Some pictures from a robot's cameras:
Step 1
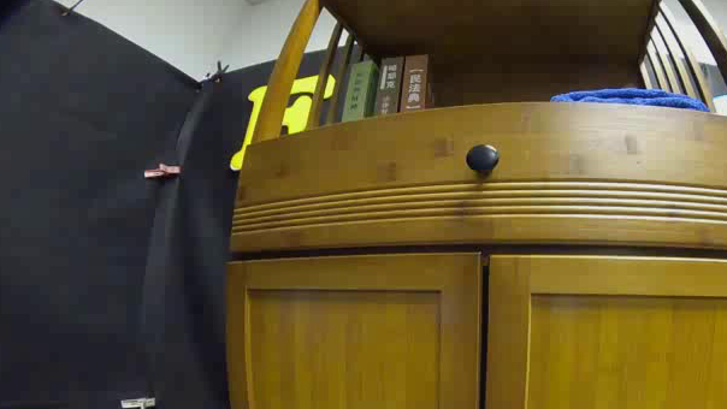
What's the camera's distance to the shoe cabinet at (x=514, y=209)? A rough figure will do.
About 293 mm.
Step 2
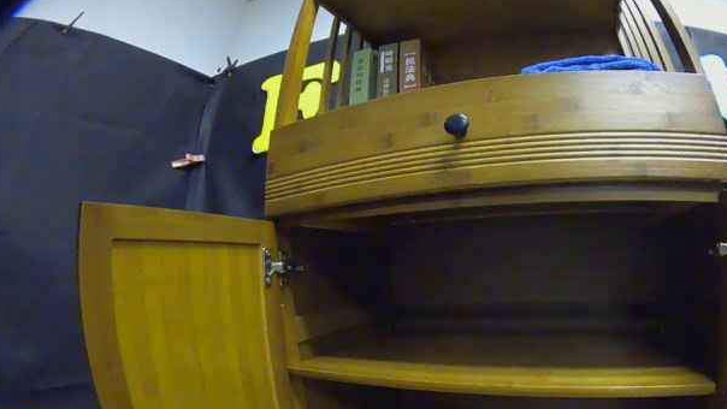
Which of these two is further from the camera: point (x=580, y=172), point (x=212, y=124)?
Point (x=212, y=124).
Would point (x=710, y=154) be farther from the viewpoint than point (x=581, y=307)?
No.
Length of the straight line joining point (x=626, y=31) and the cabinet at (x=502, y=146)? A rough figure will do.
About 603 mm.
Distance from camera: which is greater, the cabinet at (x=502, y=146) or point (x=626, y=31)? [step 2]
Point (x=626, y=31).
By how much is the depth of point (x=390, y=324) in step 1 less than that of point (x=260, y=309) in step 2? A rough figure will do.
149 mm.
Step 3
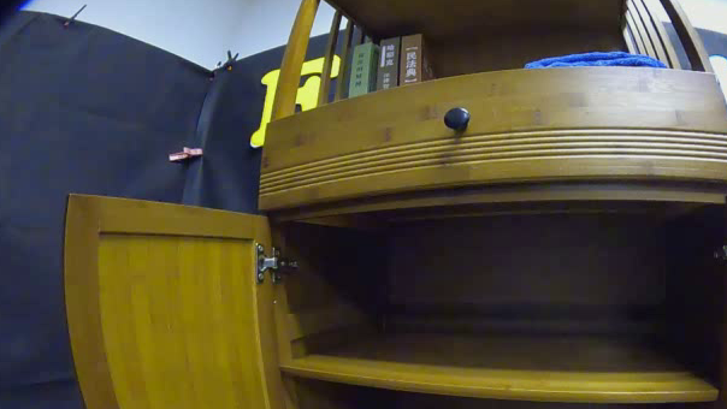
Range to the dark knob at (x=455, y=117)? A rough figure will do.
About 383 mm.
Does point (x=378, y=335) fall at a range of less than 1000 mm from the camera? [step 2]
Yes.
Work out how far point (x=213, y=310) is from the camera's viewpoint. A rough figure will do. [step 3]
About 390 mm.
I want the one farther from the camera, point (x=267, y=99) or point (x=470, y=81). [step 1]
Point (x=470, y=81).
